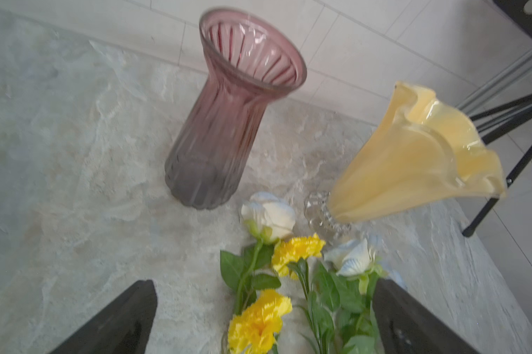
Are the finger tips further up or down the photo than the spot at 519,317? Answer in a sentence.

In the photo, the finger tips appear further up.

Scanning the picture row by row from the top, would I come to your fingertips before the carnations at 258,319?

Yes.

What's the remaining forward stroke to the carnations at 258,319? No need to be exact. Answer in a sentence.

Looking down the gripper's axis, the fingertips are behind the carnations at 258,319 by 7cm.

